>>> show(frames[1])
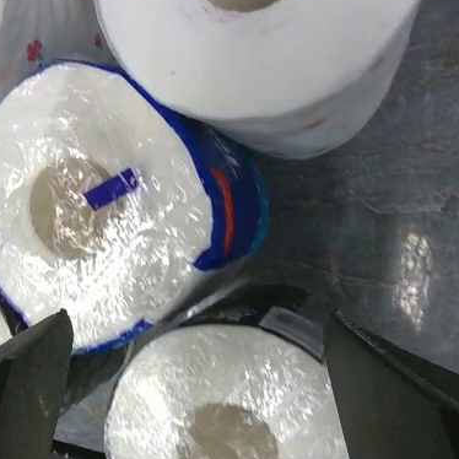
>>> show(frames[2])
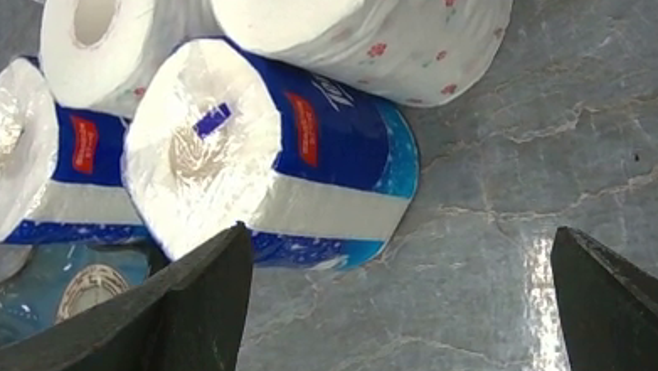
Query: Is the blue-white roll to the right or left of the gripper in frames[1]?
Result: left
